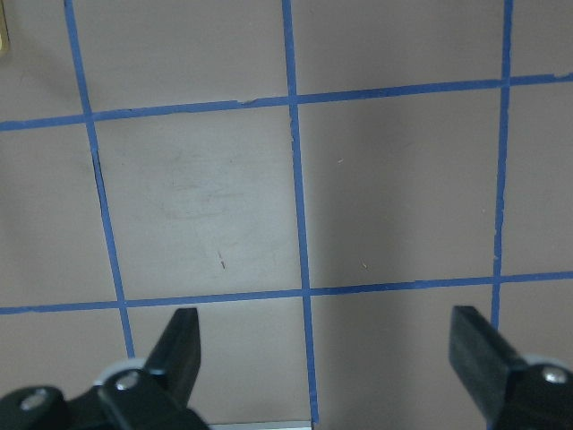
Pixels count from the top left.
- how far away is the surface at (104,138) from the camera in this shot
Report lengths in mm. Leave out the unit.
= 487
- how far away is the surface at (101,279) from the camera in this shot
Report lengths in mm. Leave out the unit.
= 530
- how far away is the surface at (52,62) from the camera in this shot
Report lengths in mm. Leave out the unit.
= 468
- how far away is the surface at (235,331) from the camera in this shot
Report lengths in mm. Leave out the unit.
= 546
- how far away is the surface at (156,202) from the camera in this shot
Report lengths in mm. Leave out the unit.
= 505
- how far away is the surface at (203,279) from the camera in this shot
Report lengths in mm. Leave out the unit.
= 529
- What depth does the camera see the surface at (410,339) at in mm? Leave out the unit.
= 545
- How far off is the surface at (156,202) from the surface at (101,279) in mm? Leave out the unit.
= 127
